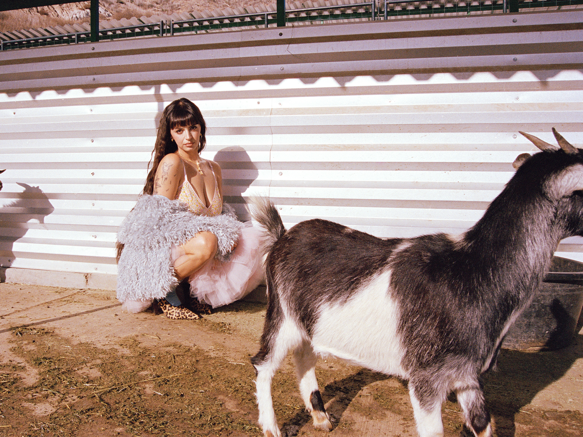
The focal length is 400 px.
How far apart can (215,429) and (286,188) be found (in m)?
2.54

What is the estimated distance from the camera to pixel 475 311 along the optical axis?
72.4 inches

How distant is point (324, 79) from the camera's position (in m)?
4.08

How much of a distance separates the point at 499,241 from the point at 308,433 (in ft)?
4.86

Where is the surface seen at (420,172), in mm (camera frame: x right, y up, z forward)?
(1271, 459, 3965)

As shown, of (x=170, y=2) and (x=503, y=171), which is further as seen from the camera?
(x=170, y=2)

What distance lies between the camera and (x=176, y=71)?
176 inches

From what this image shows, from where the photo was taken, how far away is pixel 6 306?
165 inches

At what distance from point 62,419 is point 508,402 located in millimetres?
2757

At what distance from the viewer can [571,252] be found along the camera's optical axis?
3787 millimetres

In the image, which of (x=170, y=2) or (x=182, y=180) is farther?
(x=170, y=2)

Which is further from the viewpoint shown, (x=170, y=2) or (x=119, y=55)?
(x=170, y=2)

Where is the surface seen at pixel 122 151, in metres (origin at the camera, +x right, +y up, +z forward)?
(-1.98, 0.78, 4.70)

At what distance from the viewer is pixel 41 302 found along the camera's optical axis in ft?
14.1

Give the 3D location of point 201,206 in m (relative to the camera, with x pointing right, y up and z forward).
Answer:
(-0.87, 0.11, 3.85)

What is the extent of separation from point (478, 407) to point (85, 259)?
14.9ft

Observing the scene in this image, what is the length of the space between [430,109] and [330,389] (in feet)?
8.93

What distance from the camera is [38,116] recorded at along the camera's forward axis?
496 cm

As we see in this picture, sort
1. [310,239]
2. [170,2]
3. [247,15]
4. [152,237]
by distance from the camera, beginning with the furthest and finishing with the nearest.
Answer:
1. [170,2]
2. [247,15]
3. [152,237]
4. [310,239]

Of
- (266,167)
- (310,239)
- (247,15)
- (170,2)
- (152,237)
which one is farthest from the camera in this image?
(170,2)

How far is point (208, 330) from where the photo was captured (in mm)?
3719

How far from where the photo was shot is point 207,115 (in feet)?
14.6

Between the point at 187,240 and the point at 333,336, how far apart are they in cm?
198
